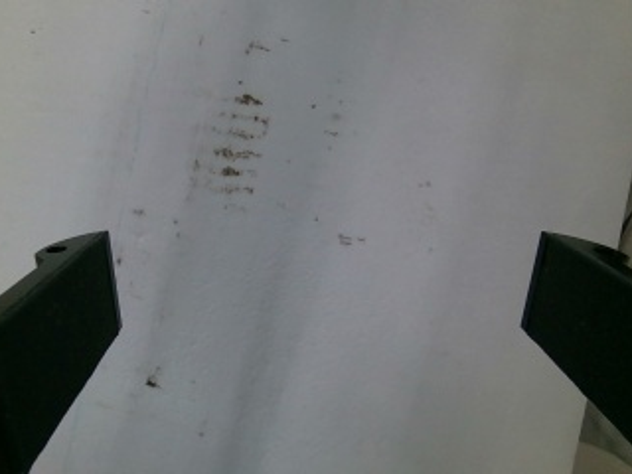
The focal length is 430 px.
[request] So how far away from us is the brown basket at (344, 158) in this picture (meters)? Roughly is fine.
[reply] can't see any brown basket
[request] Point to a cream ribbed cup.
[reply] can't see any cream ribbed cup
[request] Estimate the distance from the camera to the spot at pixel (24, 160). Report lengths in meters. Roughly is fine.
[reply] 0.25 m
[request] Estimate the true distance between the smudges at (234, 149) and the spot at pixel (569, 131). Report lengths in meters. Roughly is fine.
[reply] 0.21 m
